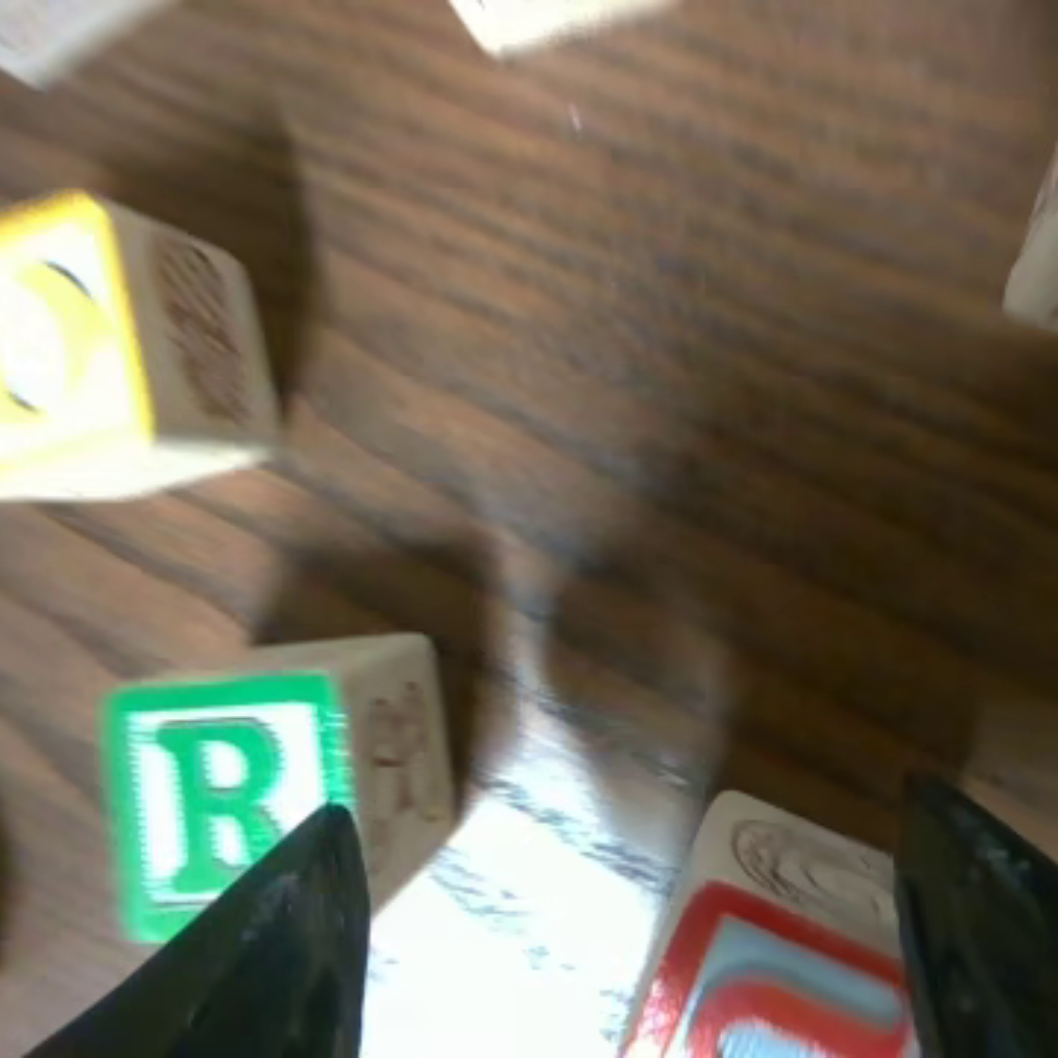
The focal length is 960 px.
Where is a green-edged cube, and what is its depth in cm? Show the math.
Position in the image: (307, 730)
Edge pixels: (114, 810), (448, 759)
Apparent span = sqrt((448 - 114)^2 + (810 - 759)^2) = 338 px
Real span: about 4.0 cm
Distance from the camera = focal length * real span / apparent span = 960 * 4.0 / 338 = 11.4 cm
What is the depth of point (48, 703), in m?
0.145
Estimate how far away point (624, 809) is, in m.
0.128
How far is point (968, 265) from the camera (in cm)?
11.9
